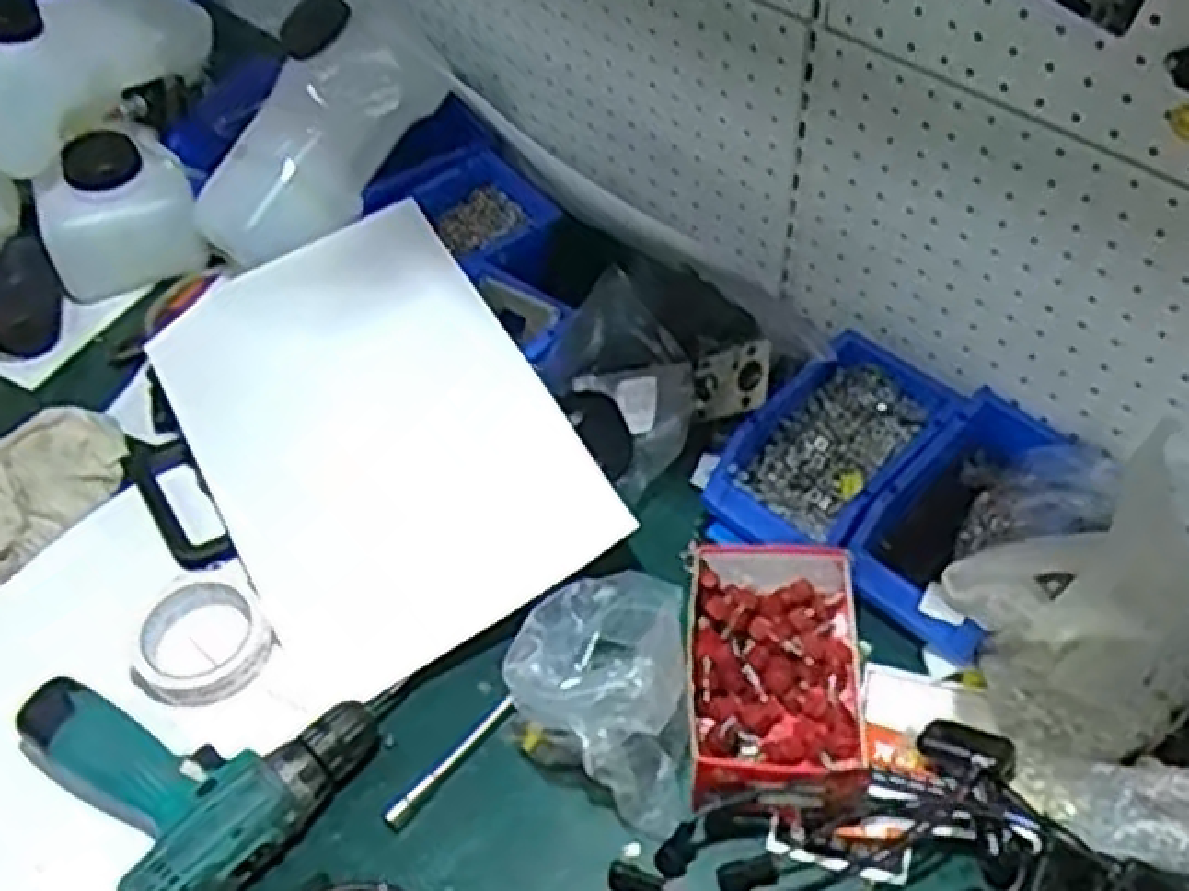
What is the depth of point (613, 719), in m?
0.72
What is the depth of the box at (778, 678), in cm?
79.7
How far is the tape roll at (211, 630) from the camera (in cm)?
85.0
